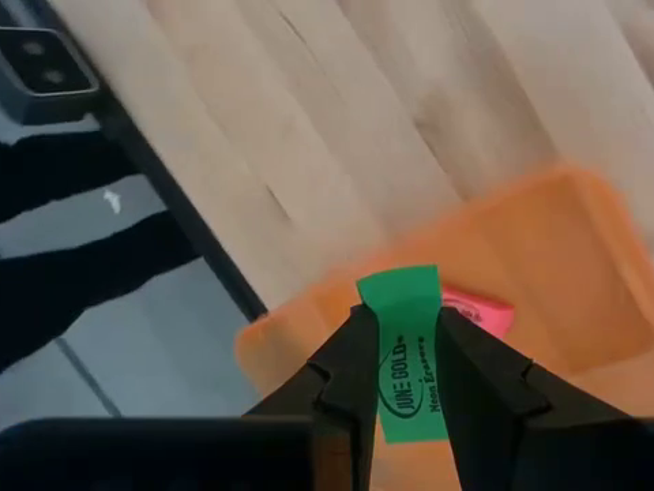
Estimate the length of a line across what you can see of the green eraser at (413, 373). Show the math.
Physical span ≈ 3.9 cm
Opposite edges: (396, 268), (424, 441)
Span in pixels = √((424 - 396)² + (441 - 268)²) = 175 px
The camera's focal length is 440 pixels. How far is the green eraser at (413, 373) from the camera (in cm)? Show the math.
Distance from the camera = focal length × physical span / span in pixels = 440 × 3.9 / 175 = 9.8 cm
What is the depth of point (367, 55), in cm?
20.8
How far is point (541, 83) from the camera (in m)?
0.187
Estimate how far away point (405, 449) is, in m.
0.243
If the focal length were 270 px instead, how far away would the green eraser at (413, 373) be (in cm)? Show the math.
Distance from the camera = focal length × physical span / span in pixels = 270 × 3.9 / 175 = 6.0 cm
